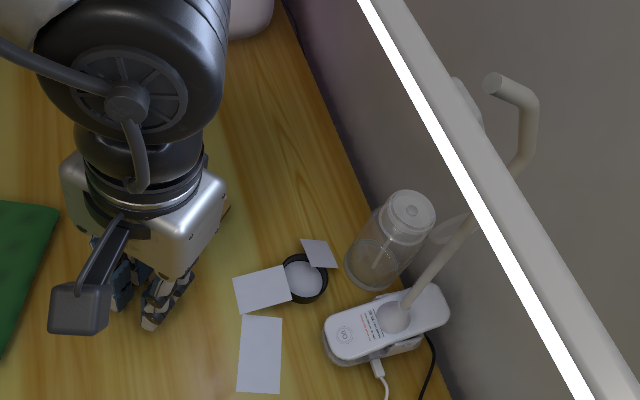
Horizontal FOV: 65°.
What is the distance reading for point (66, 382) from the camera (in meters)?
0.389

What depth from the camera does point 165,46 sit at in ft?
0.587

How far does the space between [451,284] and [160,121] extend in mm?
342

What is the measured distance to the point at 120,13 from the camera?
0.555ft

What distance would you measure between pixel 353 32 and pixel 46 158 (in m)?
0.356

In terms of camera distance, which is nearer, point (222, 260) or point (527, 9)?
point (527, 9)

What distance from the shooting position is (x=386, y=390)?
44.0cm

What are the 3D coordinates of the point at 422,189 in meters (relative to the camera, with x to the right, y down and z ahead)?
(0.101, -0.010, 0.494)

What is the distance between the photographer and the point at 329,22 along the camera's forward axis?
638 millimetres

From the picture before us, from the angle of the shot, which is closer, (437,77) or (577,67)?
(437,77)

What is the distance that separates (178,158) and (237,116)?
36.5 cm

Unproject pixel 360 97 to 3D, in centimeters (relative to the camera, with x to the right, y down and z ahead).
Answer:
(4.7, -12.0, 58.7)

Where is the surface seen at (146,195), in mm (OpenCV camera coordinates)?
(-90, -2, 259)

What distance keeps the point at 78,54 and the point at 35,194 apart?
0.344 meters

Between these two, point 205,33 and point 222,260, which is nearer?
point 205,33

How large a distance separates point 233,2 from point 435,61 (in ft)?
1.705

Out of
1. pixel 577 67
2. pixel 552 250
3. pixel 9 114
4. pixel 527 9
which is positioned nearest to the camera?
pixel 552 250

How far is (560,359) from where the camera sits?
0.140 metres

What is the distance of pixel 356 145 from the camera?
0.610 m

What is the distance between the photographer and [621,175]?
30.4 centimetres

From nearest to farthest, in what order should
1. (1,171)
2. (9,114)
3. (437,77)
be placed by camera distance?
(437,77), (1,171), (9,114)

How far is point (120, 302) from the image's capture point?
1.334ft

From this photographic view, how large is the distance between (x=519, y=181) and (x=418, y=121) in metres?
0.137
